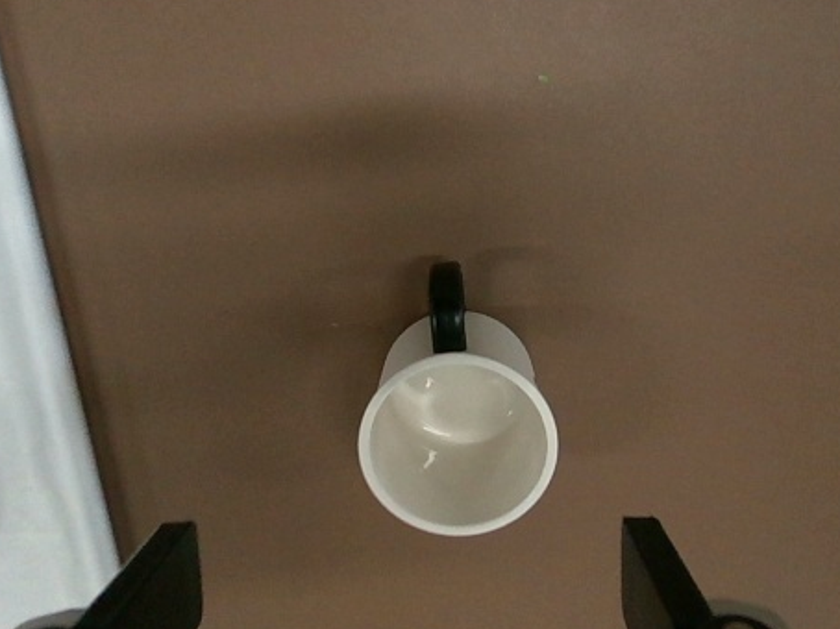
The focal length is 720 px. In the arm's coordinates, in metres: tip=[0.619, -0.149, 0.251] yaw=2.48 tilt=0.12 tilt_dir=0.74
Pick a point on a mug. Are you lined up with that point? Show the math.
Mug: pixel (457, 439)
Spot straight below the gripper: (441, 293)
Error right in the image ≈ 0.007 m
Error up in the image ≈ -0.102 m
Image right, in the arm's axes = (cos(yaw), sin(yaw)) = (cos(2.48), sin(2.48)) = (-0.789, 0.614)
Image up, in the arm's axes = (-sin(yaw), cos(yaw)) = (-0.614, -0.789)
Move = error right × image right + error up × image up = 0.007 × (-0.789, 0.614) + (-0.102) × (-0.614, -0.789) = (0.057, 0.085) m
Goal = tip + move = (0.619, -0.149) + (0.057, 0.085) = (0.676, -0.064) m
Distance to move = √(0.057² + 0.085²) = 0.102 m
Lined up (within 0.02 m)? 0.102 ≥ 0.02, so no
